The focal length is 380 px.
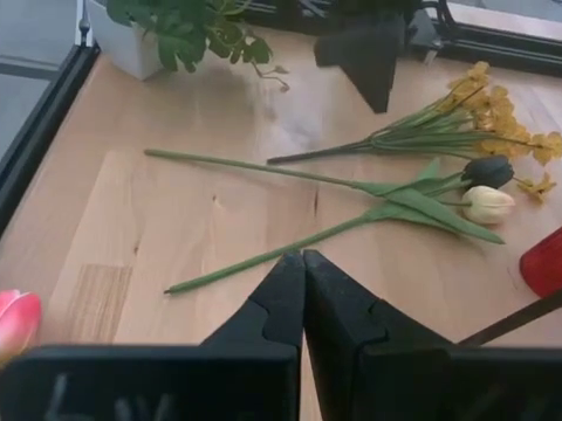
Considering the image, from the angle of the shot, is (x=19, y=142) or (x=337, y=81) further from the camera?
(x=337, y=81)

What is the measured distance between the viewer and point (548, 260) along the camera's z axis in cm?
30.7

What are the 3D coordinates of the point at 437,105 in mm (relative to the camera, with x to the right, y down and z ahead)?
(170, -114, 421)

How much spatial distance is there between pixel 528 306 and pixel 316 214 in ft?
0.548

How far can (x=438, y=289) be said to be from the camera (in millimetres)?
300

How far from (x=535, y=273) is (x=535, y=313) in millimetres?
158

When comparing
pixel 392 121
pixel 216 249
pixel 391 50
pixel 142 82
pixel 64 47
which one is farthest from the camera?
pixel 64 47

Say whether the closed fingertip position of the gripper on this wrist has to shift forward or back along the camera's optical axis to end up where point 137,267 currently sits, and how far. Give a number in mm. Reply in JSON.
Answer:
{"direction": "forward", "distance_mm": 152}

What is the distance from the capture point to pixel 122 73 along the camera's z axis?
0.388m

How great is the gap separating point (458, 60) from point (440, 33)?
0.145ft

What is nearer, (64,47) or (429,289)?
(429,289)

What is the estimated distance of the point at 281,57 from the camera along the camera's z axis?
18.02 inches

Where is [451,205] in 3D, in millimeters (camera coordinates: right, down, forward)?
(152, -5, 348)

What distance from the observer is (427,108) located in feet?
1.407

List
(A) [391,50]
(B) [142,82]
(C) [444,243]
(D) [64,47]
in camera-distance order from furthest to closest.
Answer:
1. (D) [64,47]
2. (B) [142,82]
3. (C) [444,243]
4. (A) [391,50]

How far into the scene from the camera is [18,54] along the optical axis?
153.4 cm

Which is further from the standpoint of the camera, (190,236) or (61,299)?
(190,236)

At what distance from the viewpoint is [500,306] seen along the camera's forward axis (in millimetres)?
301

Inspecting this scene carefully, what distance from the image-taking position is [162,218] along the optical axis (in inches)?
11.44

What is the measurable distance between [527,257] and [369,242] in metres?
0.134

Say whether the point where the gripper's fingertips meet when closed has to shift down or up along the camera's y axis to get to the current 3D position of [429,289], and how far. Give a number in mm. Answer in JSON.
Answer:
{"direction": "down", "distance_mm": 43}

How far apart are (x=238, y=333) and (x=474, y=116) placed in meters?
0.423

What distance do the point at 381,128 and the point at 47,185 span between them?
322mm

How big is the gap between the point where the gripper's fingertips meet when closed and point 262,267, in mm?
174

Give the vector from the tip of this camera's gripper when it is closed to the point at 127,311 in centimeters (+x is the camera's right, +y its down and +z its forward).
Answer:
(-10.5, 4.8, 13.3)

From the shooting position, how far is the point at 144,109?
36.0 centimetres

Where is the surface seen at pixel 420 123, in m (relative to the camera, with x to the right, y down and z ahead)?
(0.145, -0.091, 0.402)
